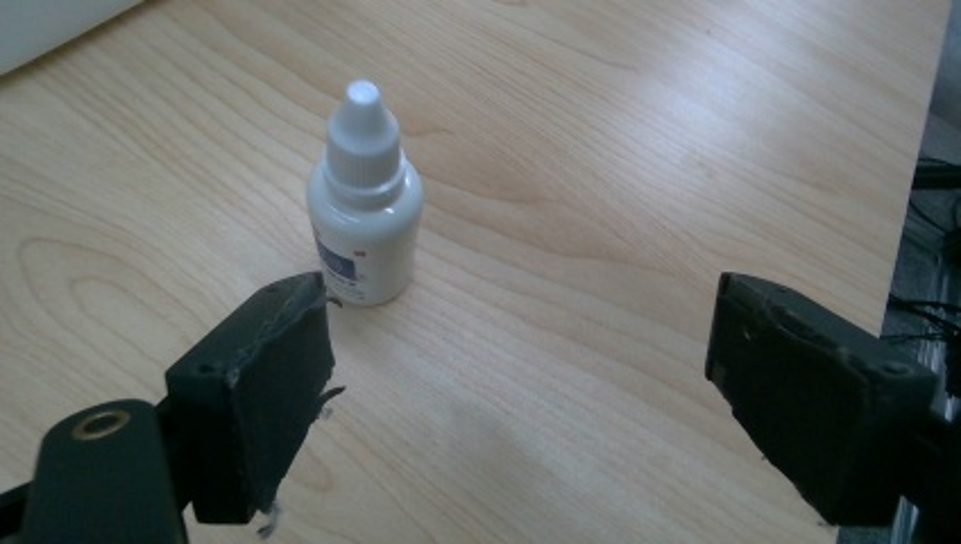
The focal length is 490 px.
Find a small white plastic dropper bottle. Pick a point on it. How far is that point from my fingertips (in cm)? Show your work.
Where the fingertips would meet: at (518, 300), depth ≈ 11.2 cm
Small white plastic dropper bottle: at (363, 198), depth ≈ 11.8 cm
Forward = object depth − fingertip depth = 11.8 − 11.2 = 0.6 cm
Right of the fingertips ≈ -3.7 cm
Down from the fingertips ≈ -2.4 cm
Straight-line distance = √(forward² + right² + down²) = √(0.6² + (-3.7)² + (-2.4)²) = 4.5 cm
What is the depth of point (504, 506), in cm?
14.8
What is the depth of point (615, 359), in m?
0.17
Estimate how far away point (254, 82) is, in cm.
19.8
